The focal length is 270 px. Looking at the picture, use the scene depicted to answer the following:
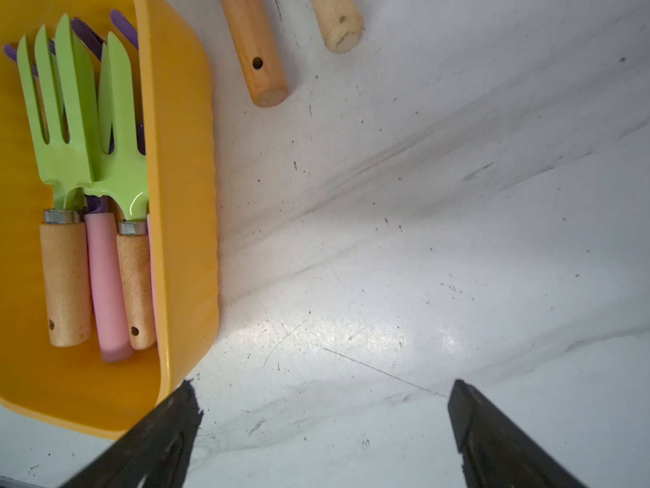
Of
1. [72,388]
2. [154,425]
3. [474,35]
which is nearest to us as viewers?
[154,425]

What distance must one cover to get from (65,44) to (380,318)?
0.240 m

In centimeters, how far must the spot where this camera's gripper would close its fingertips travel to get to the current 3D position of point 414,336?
9.7

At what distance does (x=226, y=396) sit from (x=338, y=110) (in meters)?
0.210

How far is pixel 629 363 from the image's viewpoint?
149mm

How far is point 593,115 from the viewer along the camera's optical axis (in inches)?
5.36

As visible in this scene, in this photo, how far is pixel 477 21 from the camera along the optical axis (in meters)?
0.141

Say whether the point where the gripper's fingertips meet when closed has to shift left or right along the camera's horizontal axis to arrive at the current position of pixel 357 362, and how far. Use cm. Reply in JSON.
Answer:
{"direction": "right", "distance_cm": 2.1}

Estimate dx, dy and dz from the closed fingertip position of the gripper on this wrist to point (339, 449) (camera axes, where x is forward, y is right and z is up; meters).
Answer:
(0.104, 0.009, -0.089)

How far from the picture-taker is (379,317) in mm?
177

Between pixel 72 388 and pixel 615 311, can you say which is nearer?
pixel 615 311

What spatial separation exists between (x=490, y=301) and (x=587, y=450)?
0.332 ft

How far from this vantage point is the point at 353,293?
17.9 cm

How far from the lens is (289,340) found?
194 mm

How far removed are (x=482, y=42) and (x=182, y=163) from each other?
0.167 meters

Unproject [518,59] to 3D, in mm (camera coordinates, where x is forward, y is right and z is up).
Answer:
(140, 100, 89)

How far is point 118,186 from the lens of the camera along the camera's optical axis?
0.560ft

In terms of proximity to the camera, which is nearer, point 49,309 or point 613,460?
point 613,460

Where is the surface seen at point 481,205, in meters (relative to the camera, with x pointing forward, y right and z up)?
(0.154, 0.089, 0.020)

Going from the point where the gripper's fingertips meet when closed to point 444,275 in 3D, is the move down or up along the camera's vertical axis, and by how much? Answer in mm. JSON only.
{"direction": "up", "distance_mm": 33}

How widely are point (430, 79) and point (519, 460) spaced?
158 millimetres

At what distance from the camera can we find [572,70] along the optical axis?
0.444ft

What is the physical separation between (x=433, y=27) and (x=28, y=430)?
1.545 ft

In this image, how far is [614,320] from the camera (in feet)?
0.484

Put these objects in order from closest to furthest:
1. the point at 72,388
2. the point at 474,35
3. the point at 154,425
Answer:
the point at 154,425 → the point at 474,35 → the point at 72,388

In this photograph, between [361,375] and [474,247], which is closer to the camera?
[474,247]

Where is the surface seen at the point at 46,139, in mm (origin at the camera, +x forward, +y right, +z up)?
(176, -178, 62)
